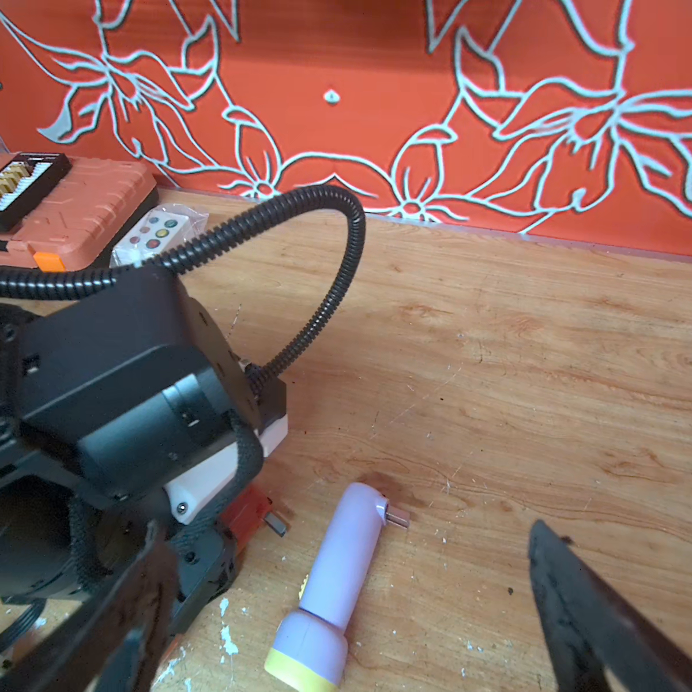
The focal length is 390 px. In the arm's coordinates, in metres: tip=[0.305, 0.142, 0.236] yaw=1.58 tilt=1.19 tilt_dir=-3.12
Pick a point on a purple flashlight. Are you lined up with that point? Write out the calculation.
Purple flashlight: pixel (336, 575)
Where the gripper would land if lowered straight down: (361, 653)
Error right in the image ≈ -0.016 m
Error up in the image ≈ 0.036 m
Image right, in the arm's axes = (cos(yaw), sin(yaw)) = (cos(1.58), sin(1.58)) = (-0.009, 1.000)
Image up, in the arm's axes = (-sin(yaw), cos(yaw)) = (-1.000, -0.009)
Move = error right × image right + error up × image up = -0.016 × (-0.009, 1.000) + 0.036 × (-1.000, -0.009) = (-0.036, -0.016) m
New position = tip + move = (0.305, 0.142) + (-0.036, -0.016) = (0.269, 0.126) m
Length of the move = √((-0.036)² + (-0.016)²) = 0.039 m
Lined up (within 0.02 m)? 0.039 ≥ 0.02, so no
